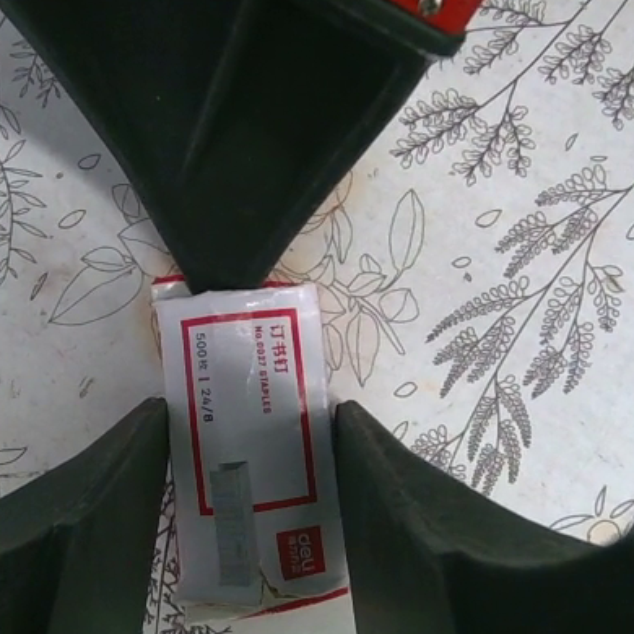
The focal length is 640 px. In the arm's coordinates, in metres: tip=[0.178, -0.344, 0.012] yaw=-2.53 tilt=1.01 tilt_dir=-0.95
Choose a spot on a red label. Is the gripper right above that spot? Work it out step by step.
Red label: pixel (299, 547)
Spot straight below the gripper: (249, 414)
Offset right in the image ≈ 0.011 m
Offset up in the image ≈ -0.028 m
Image right, in the arm's axes = (cos(yaw), sin(yaw)) = (cos(-2.53), sin(-2.53)) = (-0.819, -0.574)
Image up, in the arm's axes = (-sin(yaw), cos(yaw)) = (0.574, -0.819)
Move = offset right × image right + offset up × image up = 0.011 × (-0.819, -0.574) + (-0.028) × (0.574, -0.819) = (-0.025, 0.017) m
Goal = tip + move = (0.178, -0.344) + (-0.025, 0.017) = (0.153, -0.327) m
Distance to move = √((-0.025)² + 0.017²) = 0.030 m
Lined up (within 0.02 m)? 0.030 ≥ 0.02, so no
